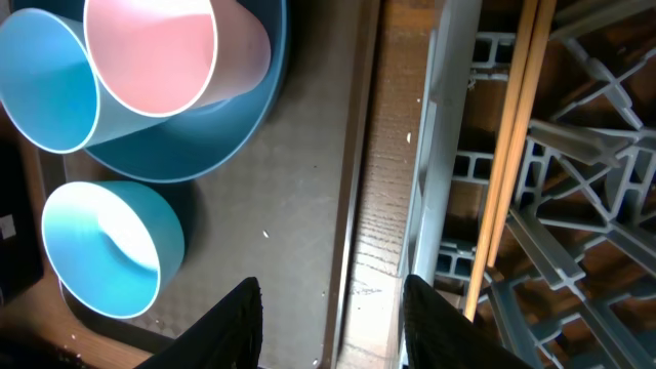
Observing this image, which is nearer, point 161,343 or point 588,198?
point 588,198

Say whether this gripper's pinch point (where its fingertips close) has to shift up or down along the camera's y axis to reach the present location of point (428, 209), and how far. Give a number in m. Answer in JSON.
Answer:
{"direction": "up", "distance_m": 0.025}

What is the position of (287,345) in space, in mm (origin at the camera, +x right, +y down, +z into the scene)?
(-33, 145, 295)

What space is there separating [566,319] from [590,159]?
139 mm

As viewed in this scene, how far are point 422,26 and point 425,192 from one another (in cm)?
12.6

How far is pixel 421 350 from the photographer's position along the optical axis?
3.15 inches

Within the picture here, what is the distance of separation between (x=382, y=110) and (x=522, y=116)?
0.268 feet

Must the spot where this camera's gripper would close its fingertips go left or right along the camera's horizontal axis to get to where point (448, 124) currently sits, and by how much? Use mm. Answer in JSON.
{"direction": "right", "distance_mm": 45}

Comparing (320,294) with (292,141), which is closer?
(292,141)

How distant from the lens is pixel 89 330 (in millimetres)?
376

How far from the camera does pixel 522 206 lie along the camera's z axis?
0.200 m

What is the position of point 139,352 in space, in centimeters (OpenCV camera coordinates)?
(-19.7, 18.0, 35.1)

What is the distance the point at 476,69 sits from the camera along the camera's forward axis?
18.7 centimetres

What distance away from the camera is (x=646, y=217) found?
181mm

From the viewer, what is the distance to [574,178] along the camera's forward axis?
187 mm

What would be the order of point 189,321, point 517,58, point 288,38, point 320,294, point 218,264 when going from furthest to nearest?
point 189,321, point 218,264, point 320,294, point 288,38, point 517,58

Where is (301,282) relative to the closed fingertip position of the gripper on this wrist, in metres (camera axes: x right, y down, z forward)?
(-0.019, 0.047, 0.178)

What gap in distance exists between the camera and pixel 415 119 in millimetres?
217

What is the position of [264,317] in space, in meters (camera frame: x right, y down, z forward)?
(-0.053, 0.119, 0.294)

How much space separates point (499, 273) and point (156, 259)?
247 millimetres

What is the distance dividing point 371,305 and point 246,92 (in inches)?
7.28

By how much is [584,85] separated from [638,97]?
2.7 centimetres

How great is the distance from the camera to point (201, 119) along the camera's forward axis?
0.258 meters

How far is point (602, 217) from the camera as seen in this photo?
190 millimetres

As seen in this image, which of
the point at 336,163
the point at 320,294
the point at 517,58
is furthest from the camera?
the point at 320,294

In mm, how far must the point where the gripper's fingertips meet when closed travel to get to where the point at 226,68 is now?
125
